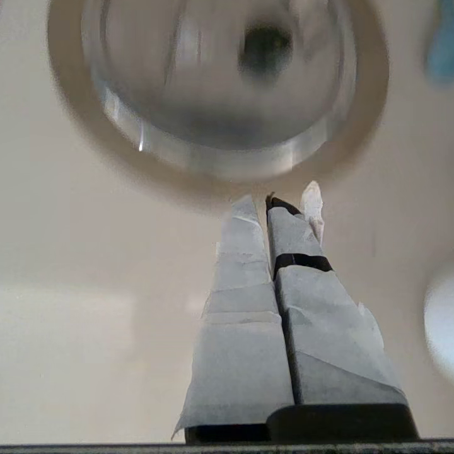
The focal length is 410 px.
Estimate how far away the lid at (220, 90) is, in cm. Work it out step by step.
Physical size ≈ 23.6 cm
Edges: (96, 90), (354, 90)
Size in pixels = 354 - 96 = 258 px
Distance = focal length × physical size / size in pixels = 410 × 23.6 / 258 = 37.5 cm
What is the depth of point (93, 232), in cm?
32.6
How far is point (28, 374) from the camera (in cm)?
29.9
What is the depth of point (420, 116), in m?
0.395
